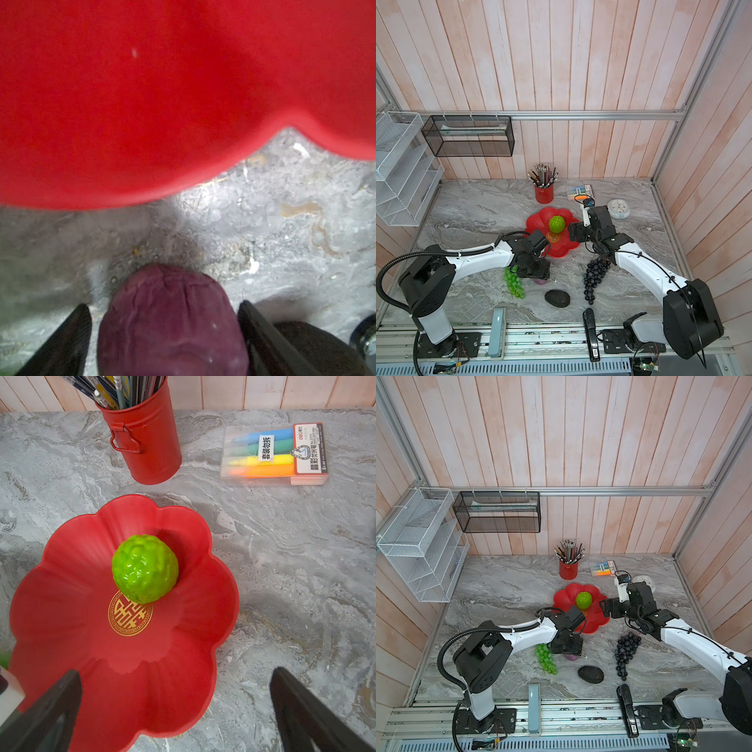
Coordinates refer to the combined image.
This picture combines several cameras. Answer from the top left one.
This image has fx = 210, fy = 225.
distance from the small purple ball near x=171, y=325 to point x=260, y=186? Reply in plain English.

The actual distance between the small purple ball near x=171, y=325 and point x=260, y=186 is close to 7.3 centimetres.

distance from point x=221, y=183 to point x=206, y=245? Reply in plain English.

The actual distance between point x=221, y=183 and point x=206, y=245 is close to 3.2 centimetres.

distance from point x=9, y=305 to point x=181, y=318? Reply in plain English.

The actual distance between point x=9, y=305 and point x=181, y=318 is close to 7.6 centimetres.

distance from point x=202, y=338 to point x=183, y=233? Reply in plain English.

The actual distance between point x=202, y=338 and point x=183, y=233 is close to 4.3 centimetres.

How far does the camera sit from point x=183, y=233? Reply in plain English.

Point x=183, y=233 lies at roughly 10.3 centimetres from the camera.

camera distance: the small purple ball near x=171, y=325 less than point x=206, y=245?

yes

